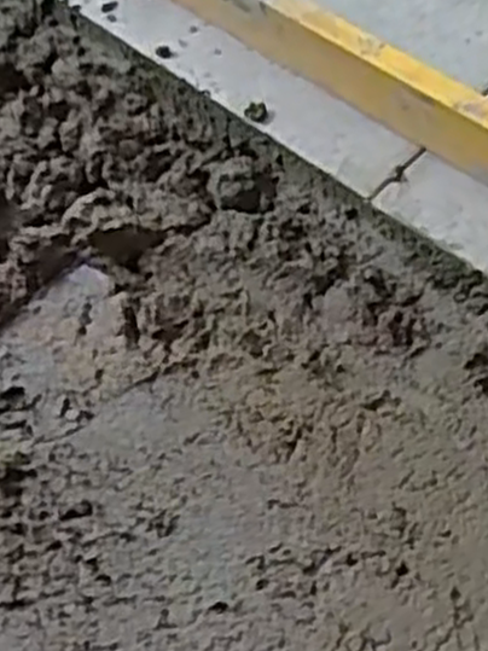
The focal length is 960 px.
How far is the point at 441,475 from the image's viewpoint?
1.706 ft

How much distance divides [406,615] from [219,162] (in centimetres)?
34.8

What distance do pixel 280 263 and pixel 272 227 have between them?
0.036 m

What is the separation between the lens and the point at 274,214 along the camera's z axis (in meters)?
0.645

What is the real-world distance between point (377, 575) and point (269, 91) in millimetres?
369

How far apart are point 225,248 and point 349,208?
0.290 ft

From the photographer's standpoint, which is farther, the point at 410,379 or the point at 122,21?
the point at 122,21

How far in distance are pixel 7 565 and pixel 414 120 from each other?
0.366 meters

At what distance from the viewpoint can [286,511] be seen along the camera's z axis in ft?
1.695

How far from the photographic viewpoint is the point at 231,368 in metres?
0.563

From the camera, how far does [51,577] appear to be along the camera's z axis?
51.7cm

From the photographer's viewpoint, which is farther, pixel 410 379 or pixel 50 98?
pixel 50 98

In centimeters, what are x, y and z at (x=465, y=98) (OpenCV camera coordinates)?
(13.9, -14.2, 58.8)

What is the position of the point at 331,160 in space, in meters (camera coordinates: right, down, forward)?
(0.059, -0.111, 0.639)

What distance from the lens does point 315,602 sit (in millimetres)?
489

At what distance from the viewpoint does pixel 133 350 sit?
22.71 inches

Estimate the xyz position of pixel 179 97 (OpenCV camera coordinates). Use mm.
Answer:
(-47, -170, 714)

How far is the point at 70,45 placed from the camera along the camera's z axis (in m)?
0.766

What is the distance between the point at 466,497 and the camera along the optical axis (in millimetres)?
513

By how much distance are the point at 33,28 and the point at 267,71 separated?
0.210 meters
